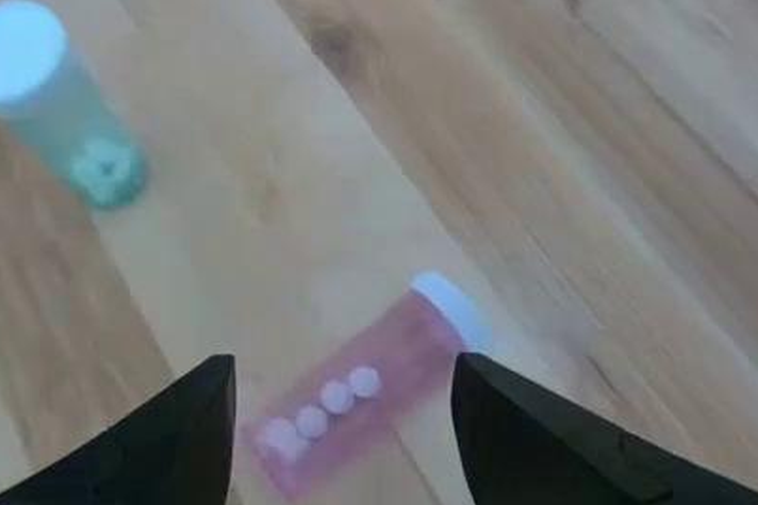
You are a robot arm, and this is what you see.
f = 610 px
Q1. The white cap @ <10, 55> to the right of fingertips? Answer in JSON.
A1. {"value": false}

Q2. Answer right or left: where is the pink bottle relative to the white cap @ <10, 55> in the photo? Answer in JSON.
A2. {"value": "right"}

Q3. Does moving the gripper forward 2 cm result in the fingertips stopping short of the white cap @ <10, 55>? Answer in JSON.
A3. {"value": true}

